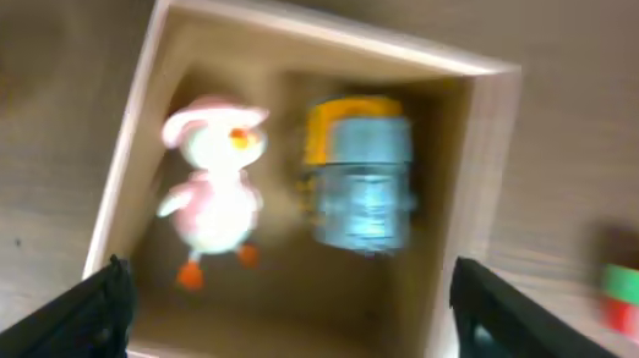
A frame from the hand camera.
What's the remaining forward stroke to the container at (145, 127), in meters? Approx. 0.134 meters.
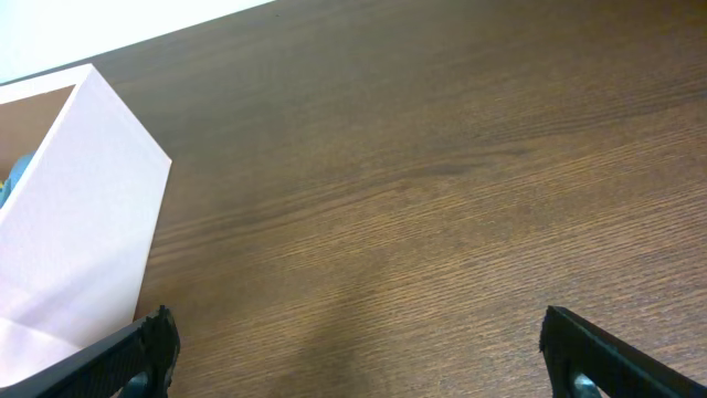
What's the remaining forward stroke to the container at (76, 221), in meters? Approx. 0.115 meters.
